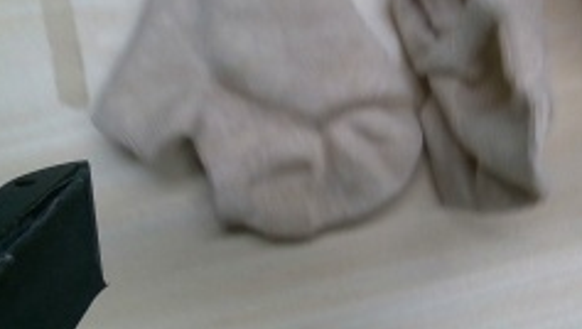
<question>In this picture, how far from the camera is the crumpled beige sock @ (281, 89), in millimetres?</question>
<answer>179 millimetres from the camera.</answer>
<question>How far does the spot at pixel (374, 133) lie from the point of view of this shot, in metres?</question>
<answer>0.18 metres, roughly.</answer>
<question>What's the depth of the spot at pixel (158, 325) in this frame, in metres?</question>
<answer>Close to 0.16 metres.</answer>
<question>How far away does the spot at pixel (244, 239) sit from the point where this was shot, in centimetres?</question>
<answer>Approximately 17 centimetres.</answer>
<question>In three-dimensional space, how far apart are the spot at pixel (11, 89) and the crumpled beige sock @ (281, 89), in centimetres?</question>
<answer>Somewhere around 9 centimetres.</answer>
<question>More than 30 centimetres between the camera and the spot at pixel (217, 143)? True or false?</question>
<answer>false</answer>
